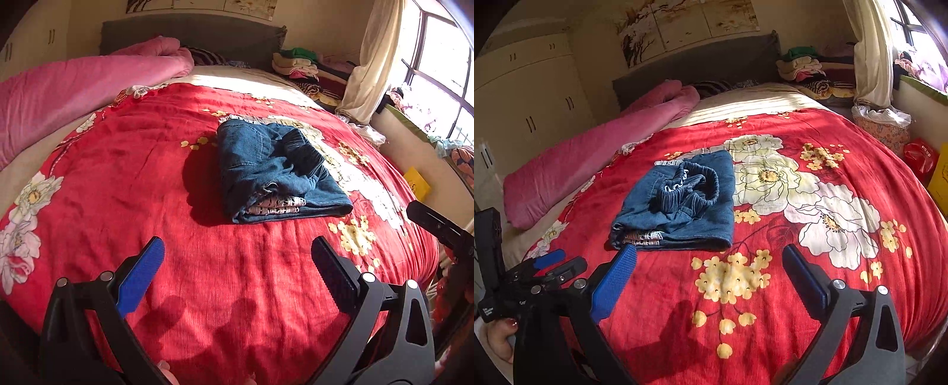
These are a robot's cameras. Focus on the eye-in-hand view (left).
| sensor-to-blue denim pants at (266, 165) distance | 7.9 in |
| camera range to the grey headboard at (192, 35) | 53.9 in |
| the red floral blanket at (148, 178) distance to camera | 8.9 in |
